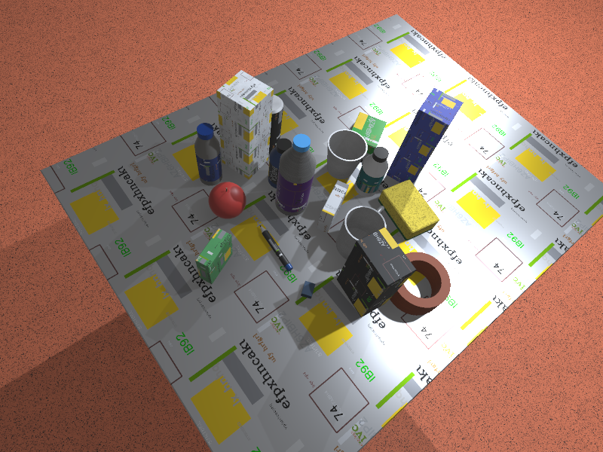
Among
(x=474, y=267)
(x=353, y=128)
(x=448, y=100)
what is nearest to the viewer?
(x=448, y=100)

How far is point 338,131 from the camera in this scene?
2.898 ft

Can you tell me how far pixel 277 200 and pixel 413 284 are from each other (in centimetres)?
31.8

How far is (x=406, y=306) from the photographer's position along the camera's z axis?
2.528 ft

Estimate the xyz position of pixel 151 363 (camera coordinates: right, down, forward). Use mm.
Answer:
(-482, 443, 1342)

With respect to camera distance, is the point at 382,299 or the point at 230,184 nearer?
the point at 382,299

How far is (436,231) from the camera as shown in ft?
2.916

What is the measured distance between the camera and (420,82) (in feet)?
3.640

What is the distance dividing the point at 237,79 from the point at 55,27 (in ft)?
5.932

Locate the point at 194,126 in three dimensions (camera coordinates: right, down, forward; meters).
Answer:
(-0.245, -0.228, 0.950)

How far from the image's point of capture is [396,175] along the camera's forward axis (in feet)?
3.053

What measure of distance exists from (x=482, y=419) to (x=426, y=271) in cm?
85.9

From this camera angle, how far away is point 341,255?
0.834m

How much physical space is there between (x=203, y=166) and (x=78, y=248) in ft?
3.059

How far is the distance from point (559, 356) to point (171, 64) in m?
2.054

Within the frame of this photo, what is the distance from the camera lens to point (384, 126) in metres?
0.980

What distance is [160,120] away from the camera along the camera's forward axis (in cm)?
94.6

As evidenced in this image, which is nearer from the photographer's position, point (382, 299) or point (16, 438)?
point (382, 299)

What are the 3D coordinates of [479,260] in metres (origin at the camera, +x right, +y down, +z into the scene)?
(0.371, 0.071, 0.867)

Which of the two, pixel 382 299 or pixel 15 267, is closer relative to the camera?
pixel 382 299

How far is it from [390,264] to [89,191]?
0.609 m

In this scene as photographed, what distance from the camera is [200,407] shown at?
0.674 m

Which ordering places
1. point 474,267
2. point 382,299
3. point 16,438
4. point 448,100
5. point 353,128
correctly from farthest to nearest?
point 16,438
point 353,128
point 474,267
point 448,100
point 382,299
